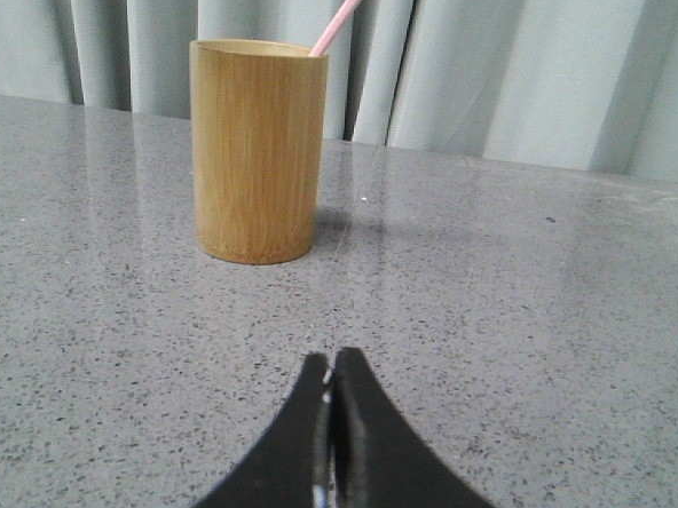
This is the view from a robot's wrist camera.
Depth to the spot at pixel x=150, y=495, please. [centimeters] 19.3 centimeters
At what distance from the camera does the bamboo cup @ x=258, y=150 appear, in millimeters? 320 millimeters
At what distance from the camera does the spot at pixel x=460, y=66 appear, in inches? 25.3 inches
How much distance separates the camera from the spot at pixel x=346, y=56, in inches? 25.5 inches
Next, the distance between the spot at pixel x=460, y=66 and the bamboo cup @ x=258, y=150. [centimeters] 40.4 centimeters
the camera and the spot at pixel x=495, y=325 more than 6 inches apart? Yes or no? yes
